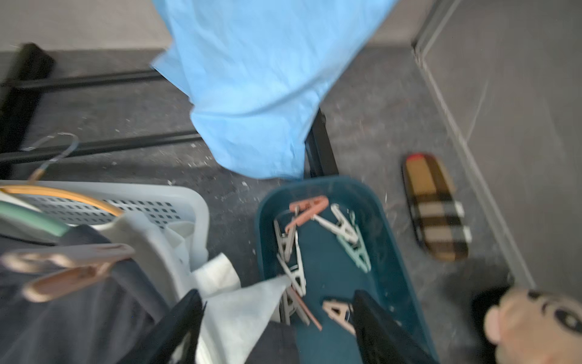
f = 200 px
Q1. Imagine someone sliding the teal tub located at x=334, y=277 over to the pale clothespin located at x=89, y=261. Right or left, in the image?
A1. left

Q2. would the teal tub located at x=334, y=277 travel farther from the camera or closer to it on its way to the pale clothespin?
A2. closer

